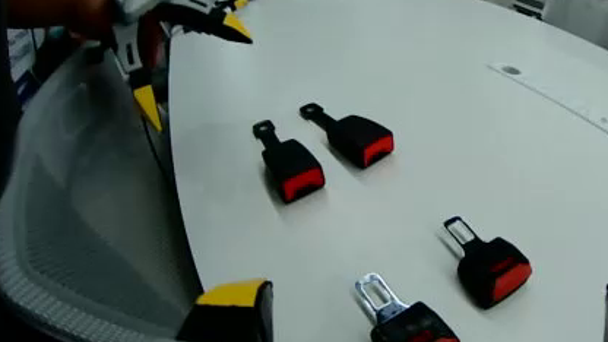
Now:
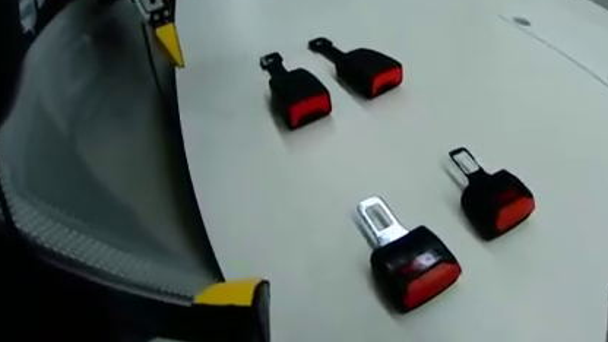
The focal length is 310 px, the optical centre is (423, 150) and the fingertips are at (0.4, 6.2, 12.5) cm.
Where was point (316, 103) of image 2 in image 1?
[309, 177]
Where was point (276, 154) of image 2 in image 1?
[274, 229]
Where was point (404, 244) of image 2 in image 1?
[403, 320]
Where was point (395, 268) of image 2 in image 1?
out of view
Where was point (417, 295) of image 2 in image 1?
out of view
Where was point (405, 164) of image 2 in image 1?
[401, 235]
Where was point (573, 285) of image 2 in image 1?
out of view
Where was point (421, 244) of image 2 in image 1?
[420, 320]
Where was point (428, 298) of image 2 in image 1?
out of view
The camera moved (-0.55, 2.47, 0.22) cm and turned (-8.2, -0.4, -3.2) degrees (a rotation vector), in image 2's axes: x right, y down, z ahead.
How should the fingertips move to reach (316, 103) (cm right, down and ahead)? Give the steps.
Same point in image 1: (309, 177)
Lens distortion: too large to triangulate
Depth ≈ 28.2 cm
Right of the camera ≈ -10.2 cm
Down from the camera ≈ -4.6 cm
From the fingertips = (right, down, depth) - fingertips = (-10.2, -4.6, 28.2) - (0.4, 6.2, 12.5) = (-10.6, -10.8, 15.7) cm
Between the fingers? no
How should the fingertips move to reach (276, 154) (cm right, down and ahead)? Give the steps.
Same point in image 1: (274, 229)
Lens distortion: too large to triangulate
Depth ≈ 26.6 cm
Right of the camera ≈ -13.6 cm
Down from the camera ≈ 0.3 cm
From the fingertips = (right, down, depth) - fingertips = (-13.6, 0.3, 26.6) - (0.4, 6.2, 12.5) = (-14.0, -5.9, 14.1) cm
Between the fingers? no
